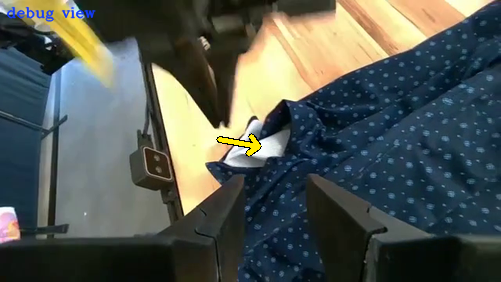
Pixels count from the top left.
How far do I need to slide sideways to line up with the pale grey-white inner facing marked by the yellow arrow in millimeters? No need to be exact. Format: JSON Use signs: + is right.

{"right_mm": -5}

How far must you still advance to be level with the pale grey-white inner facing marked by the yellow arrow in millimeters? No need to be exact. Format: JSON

{"answer_mm": 166}

